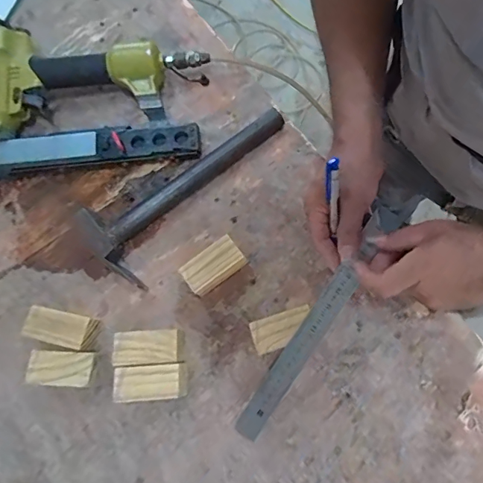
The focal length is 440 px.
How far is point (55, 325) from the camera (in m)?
0.500
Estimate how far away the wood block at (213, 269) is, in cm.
54.2
